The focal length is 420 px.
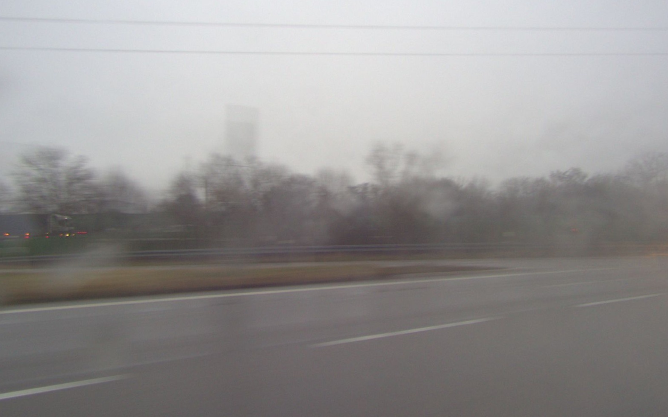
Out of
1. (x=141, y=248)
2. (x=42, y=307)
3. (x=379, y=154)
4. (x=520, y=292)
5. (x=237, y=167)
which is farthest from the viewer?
(x=379, y=154)

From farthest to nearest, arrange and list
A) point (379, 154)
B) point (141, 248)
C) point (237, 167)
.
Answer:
point (379, 154) → point (141, 248) → point (237, 167)

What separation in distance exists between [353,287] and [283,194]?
55.9ft

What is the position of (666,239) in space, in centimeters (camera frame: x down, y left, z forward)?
(189, -2062, 2739)

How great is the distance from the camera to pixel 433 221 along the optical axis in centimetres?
2745

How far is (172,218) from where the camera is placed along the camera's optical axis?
26.7 m

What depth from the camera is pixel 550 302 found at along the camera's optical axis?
8100 mm

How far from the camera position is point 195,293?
339 inches

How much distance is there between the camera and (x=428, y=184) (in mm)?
40037

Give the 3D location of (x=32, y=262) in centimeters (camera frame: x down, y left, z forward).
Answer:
(338, 1963, 2621)

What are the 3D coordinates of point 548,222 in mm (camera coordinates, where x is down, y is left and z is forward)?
(788, -12334, 24992)

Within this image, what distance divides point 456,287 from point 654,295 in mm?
4344

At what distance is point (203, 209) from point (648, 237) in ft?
90.2

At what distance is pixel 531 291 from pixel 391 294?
3256mm

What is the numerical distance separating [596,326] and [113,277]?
9.86 metres

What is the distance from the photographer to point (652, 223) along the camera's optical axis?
89.4 ft

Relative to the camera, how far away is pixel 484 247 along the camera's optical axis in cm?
2674

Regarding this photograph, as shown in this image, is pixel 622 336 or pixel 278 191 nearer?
pixel 622 336

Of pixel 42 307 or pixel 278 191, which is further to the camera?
pixel 278 191

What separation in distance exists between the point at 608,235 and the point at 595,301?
20.7 meters

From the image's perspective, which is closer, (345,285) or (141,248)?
(345,285)

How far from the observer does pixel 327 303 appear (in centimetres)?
784

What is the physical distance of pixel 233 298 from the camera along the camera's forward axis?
28.4 feet
